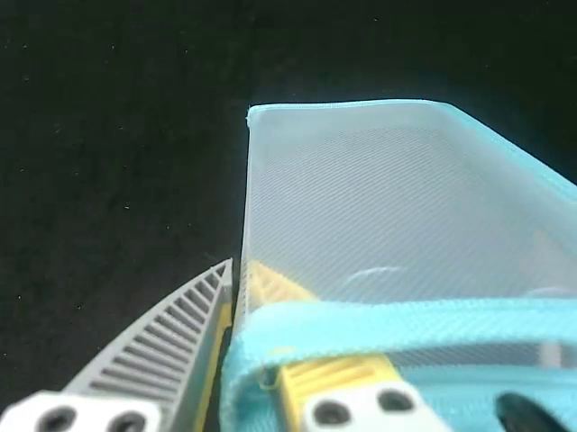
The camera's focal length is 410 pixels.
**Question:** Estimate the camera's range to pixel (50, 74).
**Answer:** approx. 327 millimetres

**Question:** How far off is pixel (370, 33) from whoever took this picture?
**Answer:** approx. 314 millimetres

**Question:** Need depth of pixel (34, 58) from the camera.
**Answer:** approx. 329 millimetres

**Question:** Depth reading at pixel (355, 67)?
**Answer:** approx. 311 millimetres

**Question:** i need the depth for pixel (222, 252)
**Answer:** approx. 293 millimetres

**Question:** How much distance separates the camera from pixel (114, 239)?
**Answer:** approx. 300 millimetres

